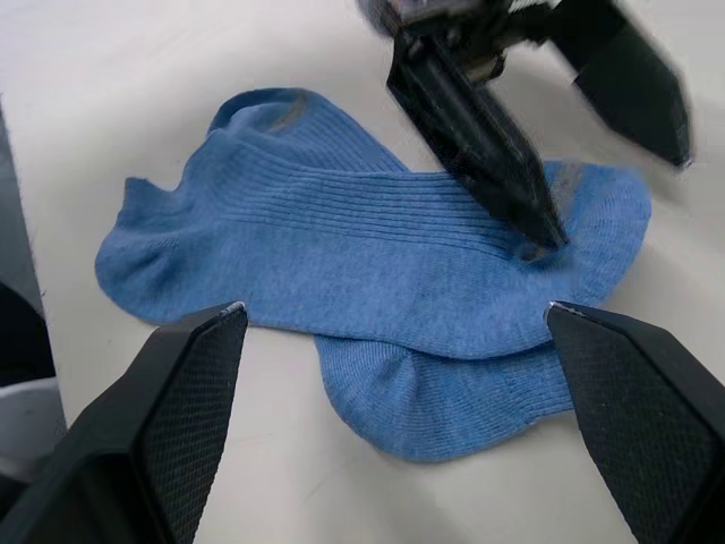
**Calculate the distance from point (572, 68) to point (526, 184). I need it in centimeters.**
The distance is about 7.6 centimeters.

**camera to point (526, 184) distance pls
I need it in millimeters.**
Around 127 millimeters.

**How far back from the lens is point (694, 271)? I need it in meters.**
The camera is 0.152 meters from point (694, 271).

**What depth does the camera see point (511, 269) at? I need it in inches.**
It's 6.0 inches away.

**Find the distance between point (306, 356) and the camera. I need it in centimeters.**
Looks like 16.2 centimeters.

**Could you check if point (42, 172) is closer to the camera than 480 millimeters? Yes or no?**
yes

